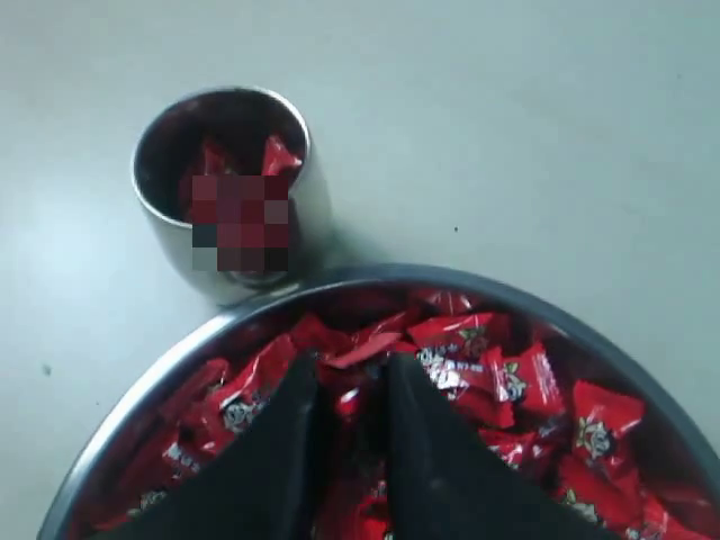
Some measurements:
> If we cropped this photo down to only its right half, would the cup still be in it?
No.
> Is a left pan the correct fix for the cup being off-centre?
Yes.
